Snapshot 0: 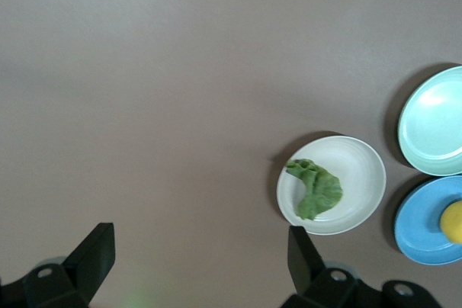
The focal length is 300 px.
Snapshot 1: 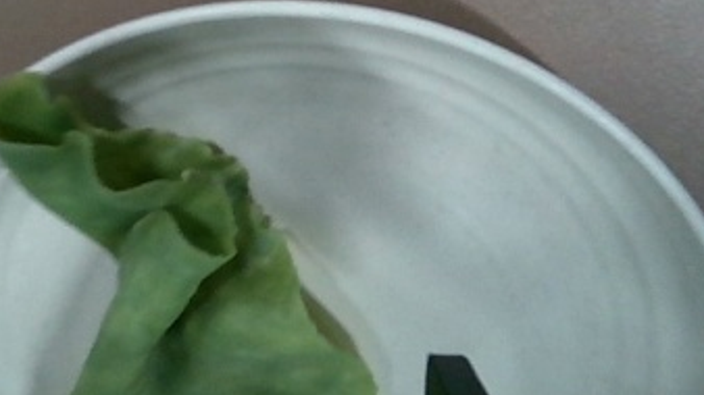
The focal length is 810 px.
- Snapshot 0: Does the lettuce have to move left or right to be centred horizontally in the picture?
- left
